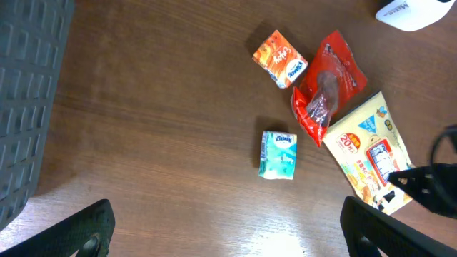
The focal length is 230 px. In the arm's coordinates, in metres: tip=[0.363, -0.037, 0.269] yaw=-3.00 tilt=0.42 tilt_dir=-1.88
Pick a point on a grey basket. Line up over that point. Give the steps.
Grey basket: pixel (36, 20)
Where the gripper would land: (195, 135)
Error right in the picture ~ -0.166 m
Error up in the picture ~ 0.131 m
Picture right, in the arm's axes = (cos(yaw), sin(yaw)) = (cos(-3.00), sin(-3.00)) = (-0.990, -0.141)
Picture up, in the arm's axes = (-sin(yaw), cos(yaw)) = (0.141, -0.990)
Move = error right * picture right + error up * picture up = -0.166 * (-0.990, -0.141) + 0.131 * (0.141, -0.990) = (0.183, -0.106) m
New position = tip + move = (0.363, -0.037) + (0.183, -0.106) = (0.546, -0.143) m
Distance to move = sqrt(0.183**2 + (-0.106)**2) = 0.211 m
Lined up before the move (within 0.02 m)? 0.211 >= 0.02, so no
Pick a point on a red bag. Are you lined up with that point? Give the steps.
Red bag: pixel (333, 81)
Where the gripper would land: (195, 135)
Error right in the picture ~ 0.215 m
Error up in the picture ~ 0.087 m
Picture right, in the arm's axes = (cos(yaw), sin(yaw)) = (cos(-3.00), sin(-3.00)) = (-0.990, -0.141)
Picture up, in the arm's axes = (-sin(yaw), cos(yaw)) = (0.141, -0.990)
Move = error right * picture right + error up * picture up = 0.215 * (-0.990, -0.141) + 0.087 * (0.141, -0.990) = (-0.201, -0.116) m
New position = tip + move = (0.363, -0.037) + (-0.201, -0.116) = (0.162, -0.153) m
Distance to move = sqrt((-0.201)**2 + (-0.116)**2) = 0.232 m
Lined up (within 0.02 m)? 0.232 >= 0.02, so no
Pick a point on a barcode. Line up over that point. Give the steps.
Barcode: pixel (265, 134)
Where the gripper would land: (195, 135)
Error right in the picture ~ 0.110 m
Error up in the picture ~ 0.002 m
Picture right, in the arm's axes = (cos(yaw), sin(yaw)) = (cos(-3.00), sin(-3.00)) = (-0.990, -0.141)
Picture up, in the arm's axes = (-sin(yaw), cos(yaw)) = (0.141, -0.990)
Move = error right * picture right + error up * picture up = 0.110 * (-0.990, -0.141) + 0.002 * (0.141, -0.990) = (-0.109, -0.017) m
New position = tip + move = (0.363, -0.037) + (-0.109, -0.017) = (0.254, -0.054) m
Distance to move = sqrt((-0.109)**2 + (-0.017)**2) = 0.110 m
Lined up before the move (within 0.02 m)? 0.110 >= 0.02, so no
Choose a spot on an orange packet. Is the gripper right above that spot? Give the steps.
Orange packet: pixel (276, 56)
Where the gripper would land: (195, 135)
Error right in the picture ~ 0.120 m
Error up in the picture ~ 0.122 m
Picture right, in the arm's axes = (cos(yaw), sin(yaw)) = (cos(-3.00), sin(-3.00)) = (-0.990, -0.141)
Picture up, in the arm's axes = (-sin(yaw), cos(yaw)) = (0.141, -0.990)
Move = error right * picture right + error up * picture up = 0.120 * (-0.990, -0.141) + 0.122 * (0.141, -0.990) = (-0.102, -0.138) m
New position = tip + move = (0.363, -0.037) + (-0.102, -0.138) = (0.261, -0.175) m
Distance to move = sqrt((-0.102)**2 + (-0.138)**2) = 0.172 m
Lined up (within 0.02 m)? 0.172 >= 0.02, so no
